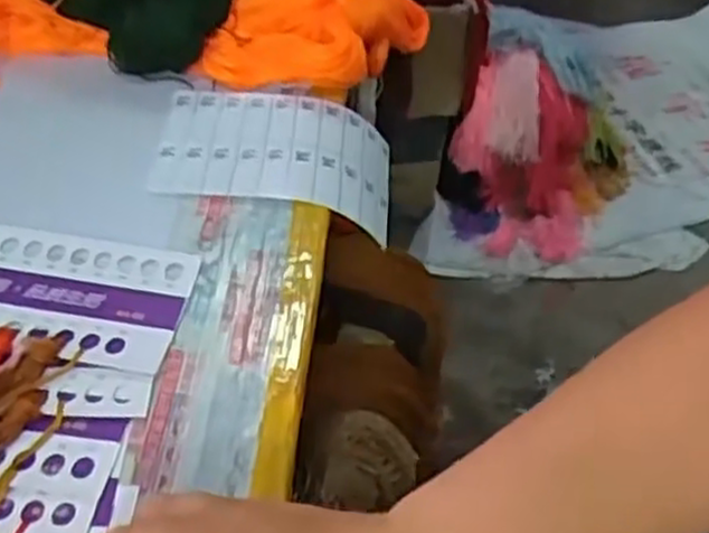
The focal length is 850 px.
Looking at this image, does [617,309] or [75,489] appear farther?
[617,309]

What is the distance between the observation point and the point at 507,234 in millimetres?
1326

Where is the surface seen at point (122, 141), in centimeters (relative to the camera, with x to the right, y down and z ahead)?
(-15.0, -8.1, 55.2)

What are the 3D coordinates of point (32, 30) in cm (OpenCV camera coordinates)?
(-22.1, -16.2, 58.8)

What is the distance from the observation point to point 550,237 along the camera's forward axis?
1.303 m

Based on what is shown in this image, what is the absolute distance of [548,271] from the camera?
1285 mm

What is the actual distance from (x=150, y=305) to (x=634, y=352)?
25.0cm

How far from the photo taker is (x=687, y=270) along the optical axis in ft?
4.370

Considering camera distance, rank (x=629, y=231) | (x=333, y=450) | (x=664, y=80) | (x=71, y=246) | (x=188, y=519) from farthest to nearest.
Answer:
(x=664, y=80) > (x=629, y=231) > (x=333, y=450) > (x=71, y=246) > (x=188, y=519)

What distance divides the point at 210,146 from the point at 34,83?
0.137 metres

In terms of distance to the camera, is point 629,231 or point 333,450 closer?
point 333,450

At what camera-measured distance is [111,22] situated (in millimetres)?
572

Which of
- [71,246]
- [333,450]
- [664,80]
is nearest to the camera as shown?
[71,246]

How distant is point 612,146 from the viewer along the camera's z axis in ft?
4.645

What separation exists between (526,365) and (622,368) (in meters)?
0.866

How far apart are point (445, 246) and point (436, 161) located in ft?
0.429

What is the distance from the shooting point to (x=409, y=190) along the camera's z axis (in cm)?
130.5

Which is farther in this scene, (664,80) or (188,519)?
(664,80)

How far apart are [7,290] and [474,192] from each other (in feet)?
3.198

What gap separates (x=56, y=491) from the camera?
38.1cm

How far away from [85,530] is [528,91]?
109.4cm

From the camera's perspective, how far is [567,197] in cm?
134.9

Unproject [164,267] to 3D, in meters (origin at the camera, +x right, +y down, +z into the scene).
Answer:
(-0.106, 0.000, 0.476)
